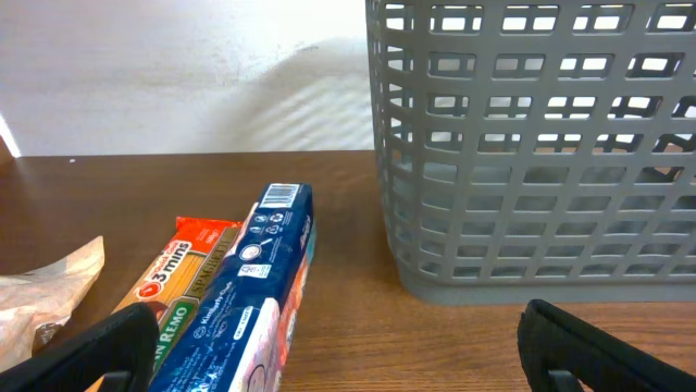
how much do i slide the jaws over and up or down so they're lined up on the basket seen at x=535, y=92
10.1 cm right / 3.9 cm up
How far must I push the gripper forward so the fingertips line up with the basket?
about 12.5 cm
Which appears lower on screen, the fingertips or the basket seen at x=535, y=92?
the fingertips
